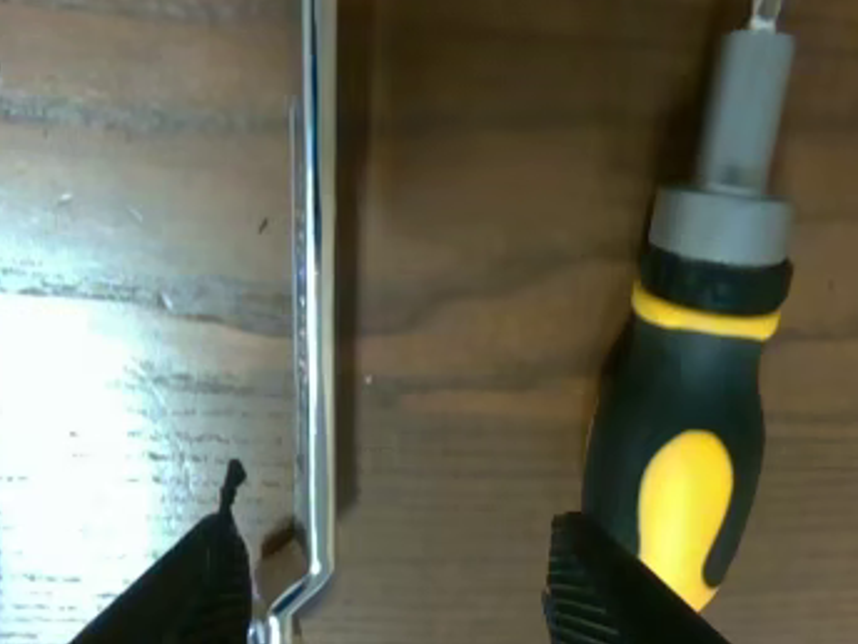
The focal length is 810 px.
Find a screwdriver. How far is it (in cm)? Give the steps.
Pixel: (677, 430)
Opposite edges: (641, 261), (787, 294)
Apparent size = √((787 − 641)² + (294 − 261)²) = 150 px
Actual size ≈ 2.4 cm
Distance = focal length × actual size / apparent size = 810 × 2.4 / 150 = 13.0 cm
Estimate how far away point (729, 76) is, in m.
0.13
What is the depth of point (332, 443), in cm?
15.9
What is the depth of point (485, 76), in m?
0.14
